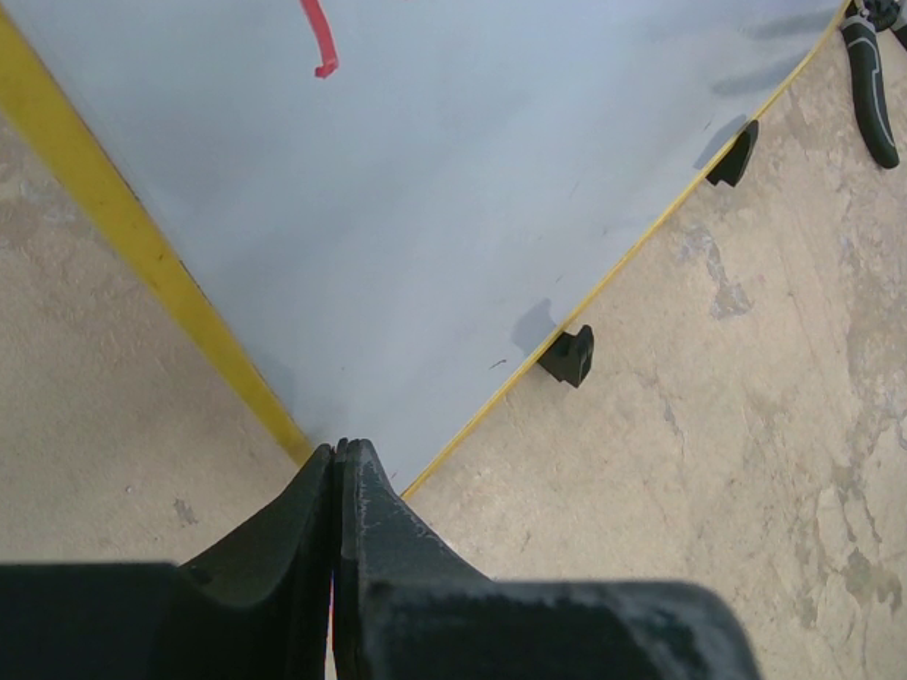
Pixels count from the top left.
### would 0.34 inches of forward travel leave the gripper short of the whiteboard at column 398, row 202
Reply YES or NO.
YES

### Looking at the gripper, is the whiteboard at column 398, row 202 off to its left or its right?
right

